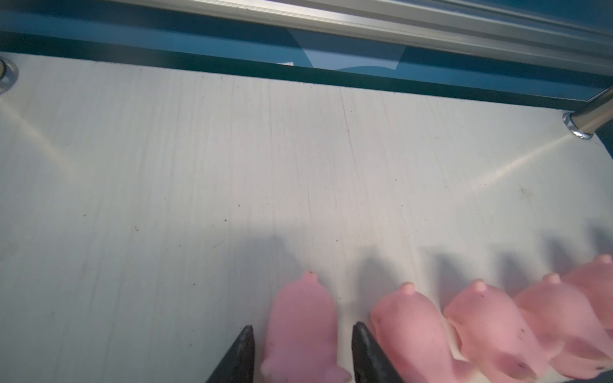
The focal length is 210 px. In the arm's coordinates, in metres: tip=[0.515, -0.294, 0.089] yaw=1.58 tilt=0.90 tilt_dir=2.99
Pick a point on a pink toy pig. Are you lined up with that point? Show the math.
Pink toy pig: at (301, 335)
Spot straight below the gripper: (300, 335)
Error right in the picture ≈ -0.002 m
Error up in the picture ≈ 0.001 m
Picture right, in the arm's axes = (cos(yaw), sin(yaw)) = (cos(1.58), sin(1.58)) = (-0.009, 1.000)
Picture up, in the arm's axes = (-sin(yaw), cos(yaw)) = (-1.000, -0.009)
Move = error right · picture right + error up · picture up = -0.002 · (-0.009, 1.000) + 0.001 · (-1.000, -0.009) = (-0.001, -0.002) m
Goal = tip + move = (0.515, -0.294) + (-0.001, -0.002) = (0.514, -0.296) m
Distance to move = √((-0.001)² + (-0.002)²) = 0.002 m
Lined up (within 0.02 m)? 0.002 < 0.02, so yes
